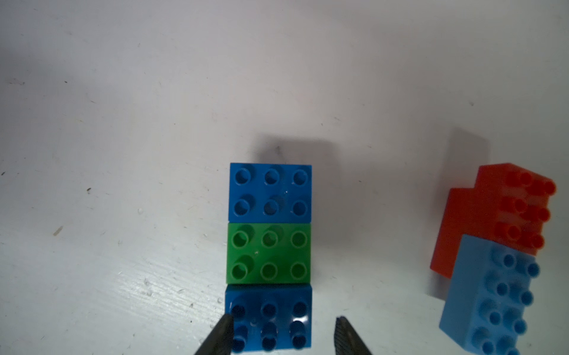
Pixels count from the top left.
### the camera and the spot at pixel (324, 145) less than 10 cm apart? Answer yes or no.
No

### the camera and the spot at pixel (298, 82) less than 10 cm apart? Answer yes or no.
No

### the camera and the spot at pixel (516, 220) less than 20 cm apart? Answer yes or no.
Yes

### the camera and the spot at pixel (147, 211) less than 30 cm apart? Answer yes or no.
Yes

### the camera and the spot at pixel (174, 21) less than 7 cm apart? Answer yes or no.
No

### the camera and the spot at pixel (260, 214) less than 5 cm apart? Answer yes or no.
No

